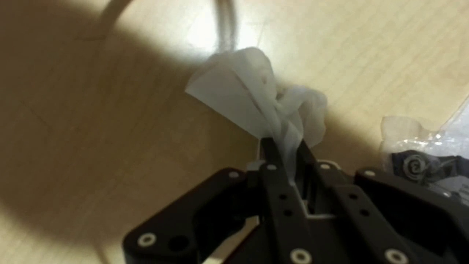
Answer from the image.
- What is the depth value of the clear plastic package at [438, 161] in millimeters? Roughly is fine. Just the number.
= 156
